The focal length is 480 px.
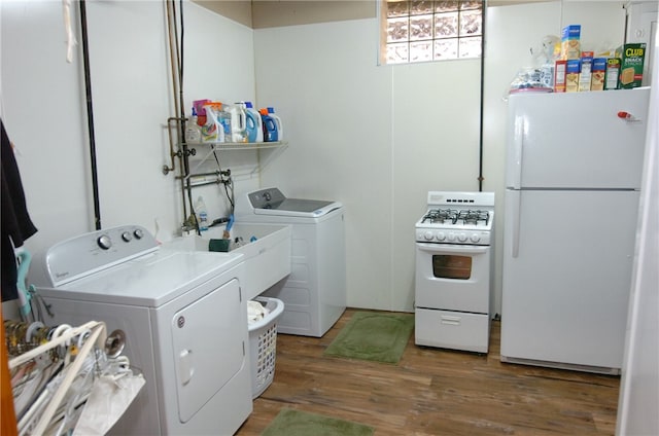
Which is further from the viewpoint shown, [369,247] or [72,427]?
[369,247]

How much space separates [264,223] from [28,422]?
2.34m

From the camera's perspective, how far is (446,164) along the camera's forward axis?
356 cm

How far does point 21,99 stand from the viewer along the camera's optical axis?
1.94 m

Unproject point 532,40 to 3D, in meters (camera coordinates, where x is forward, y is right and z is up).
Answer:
(3.24, 1.37, 1.20)

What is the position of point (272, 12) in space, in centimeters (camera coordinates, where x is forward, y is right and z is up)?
(378, -45, 161)

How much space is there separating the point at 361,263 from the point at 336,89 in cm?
139

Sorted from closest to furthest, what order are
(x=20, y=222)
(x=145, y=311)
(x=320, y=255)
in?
(x=20, y=222)
(x=145, y=311)
(x=320, y=255)

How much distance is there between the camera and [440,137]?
3.54m

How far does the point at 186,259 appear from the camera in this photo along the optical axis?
7.26 ft

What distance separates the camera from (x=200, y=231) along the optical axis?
118 inches

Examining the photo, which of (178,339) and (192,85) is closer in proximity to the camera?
(178,339)

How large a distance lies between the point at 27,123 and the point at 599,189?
282 centimetres

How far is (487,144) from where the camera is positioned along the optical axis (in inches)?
136

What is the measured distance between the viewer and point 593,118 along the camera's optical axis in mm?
2600

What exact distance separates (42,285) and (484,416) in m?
2.10

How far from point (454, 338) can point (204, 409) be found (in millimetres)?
1703

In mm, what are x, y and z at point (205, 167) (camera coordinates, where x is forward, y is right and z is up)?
(3209, -828, 340)

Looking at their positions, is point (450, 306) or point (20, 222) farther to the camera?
point (450, 306)

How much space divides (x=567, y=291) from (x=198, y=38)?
2743mm

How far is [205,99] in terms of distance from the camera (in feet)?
10.4

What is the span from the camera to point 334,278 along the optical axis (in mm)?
3629

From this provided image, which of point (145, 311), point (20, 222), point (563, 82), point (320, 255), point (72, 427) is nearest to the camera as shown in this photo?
point (72, 427)
